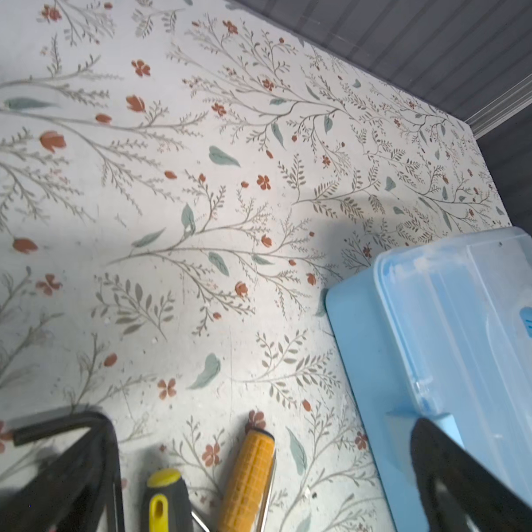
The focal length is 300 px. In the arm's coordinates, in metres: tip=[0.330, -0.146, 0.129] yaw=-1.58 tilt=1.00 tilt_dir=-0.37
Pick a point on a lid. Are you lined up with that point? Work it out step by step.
Lid: pixel (437, 320)
Spot straight below the gripper: (168, 429)
Offset right in the image ≈ 0.156 m
Offset up in the image ≈ 0.062 m
Image right, in the arm's axes = (cos(yaw), sin(yaw)) = (cos(-1.58), sin(-1.58)) = (-0.009, -1.000)
Image up, in the arm's axes = (-sin(yaw), cos(yaw)) = (1.000, -0.009)
Move = offset right · image right + offset up · image up = 0.156 · (-0.009, -1.000) + 0.062 · (1.000, -0.009) = (0.061, -0.157) m
Target = tip + move = (0.330, -0.146) + (0.061, -0.157) = (0.391, -0.303) m
Distance to move = √(0.061² + (-0.157)²) = 0.168 m
Lined up (within 0.02 m)? 0.168 ≥ 0.02, so no
